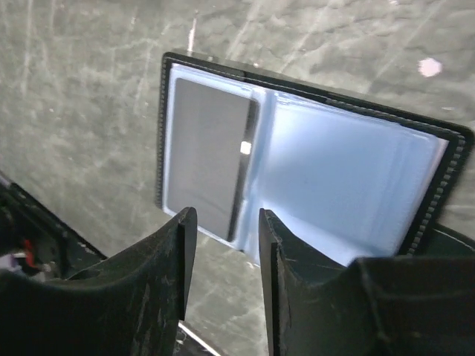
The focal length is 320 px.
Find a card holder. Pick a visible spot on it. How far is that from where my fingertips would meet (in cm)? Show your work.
Where the fingertips would meet: at (227, 216), depth ≈ 14.9 cm
Card holder: at (290, 148), depth ≈ 15.6 cm
Forward = object depth - fingertip depth = 15.6 - 14.9 = 0.7 cm
Right of the fingertips ≈ 3.0 cm
Down from the fingertips ≈ -3.2 cm
Total distance = √(forward² + right² + down²) = √(0.7² + 3.0² + (-3.2)²) = 4.4 cm
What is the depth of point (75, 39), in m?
0.23
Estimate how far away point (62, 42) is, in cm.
24.4
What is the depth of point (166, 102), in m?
0.19
